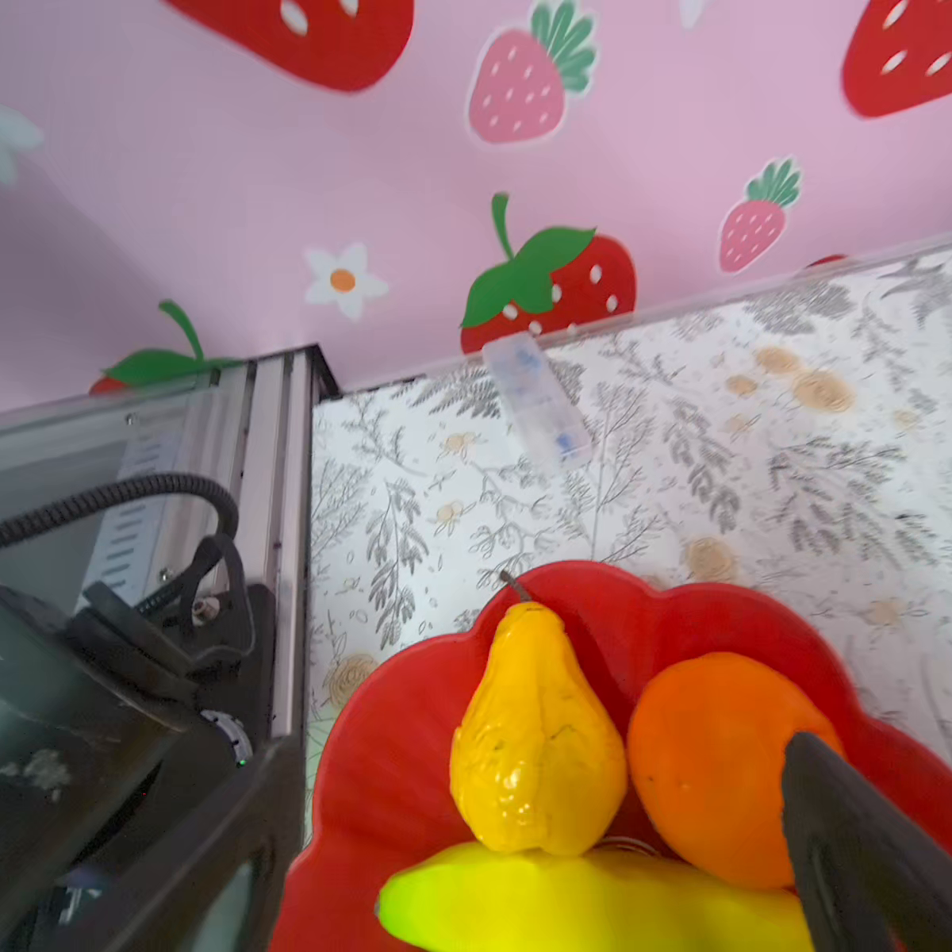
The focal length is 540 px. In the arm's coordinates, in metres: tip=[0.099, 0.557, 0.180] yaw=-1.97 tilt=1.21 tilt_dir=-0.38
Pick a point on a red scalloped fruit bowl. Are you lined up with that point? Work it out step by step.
Red scalloped fruit bowl: at (385, 811)
Where the gripper would land if it went straight down: (560, 876)
Error right in the picture ≈ -0.069 m
Error up in the picture ≈ 0.022 m
Picture right, in the arm's axes = (cos(yaw), sin(yaw)) = (cos(-1.97), sin(-1.97)) = (-0.389, -0.921)
Picture up, in the arm's axes = (-sin(yaw), cos(yaw)) = (0.921, -0.389)
Move = error right × picture right + error up × picture up = -0.069 × (-0.389, -0.921) + 0.022 × (0.921, -0.389) = (0.047, 0.055) m
New position = tip + move = (0.099, 0.557) + (0.047, 0.055) = (0.146, 0.612) m
Length of the move = √(0.047² + 0.055²) = 0.072 m
Lined up (within 0.02 m)? 0.072 ≥ 0.02, so no
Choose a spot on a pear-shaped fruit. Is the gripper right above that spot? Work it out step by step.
Pear-shaped fruit: at (539, 758)
Where the gripper would land if it went straight down: (560, 876)
Error right in the picture ≈ -0.005 m
Error up in the picture ≈ 0.028 m
Picture right, in the arm's axes = (cos(yaw), sin(yaw)) = (cos(-1.97), sin(-1.97)) = (-0.389, -0.921)
Picture up, in the arm's axes = (-sin(yaw), cos(yaw)) = (0.921, -0.389)
Move = error right × picture right + error up × picture up = -0.005 × (-0.389, -0.921) + 0.028 × (0.921, -0.389) = (0.028, -0.006) m
New position = tip + move = (0.099, 0.557) + (0.028, -0.006) = (0.127, 0.551) m
Length of the move = √(0.028² + (-0.006)²) = 0.029 m
Lined up (within 0.02 m)? 0.029 ≥ 0.02, so no
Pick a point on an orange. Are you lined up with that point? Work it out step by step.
Orange: at (719, 715)
Where the gripper would land if it went straight down: (560, 876)
Error right in the picture ≈ 0.059 m
Error up in the picture ≈ 0.038 m
Picture right, in the arm's axes = (cos(yaw), sin(yaw)) = (cos(-1.97), sin(-1.97)) = (-0.389, -0.921)
Picture up, in the arm's axes = (-sin(yaw), cos(yaw)) = (0.921, -0.389)
Move = error right × picture right + error up × picture up = 0.059 × (-0.389, -0.921) + 0.038 × (0.921, -0.389) = (0.012, -0.069) m
New position = tip + move = (0.099, 0.557) + (0.012, -0.069) = (0.111, 0.488) m
Length of the move = √(0.012² + (-0.069)²) = 0.070 m
Lined up (within 0.02 m)? 0.070 ≥ 0.02, so no
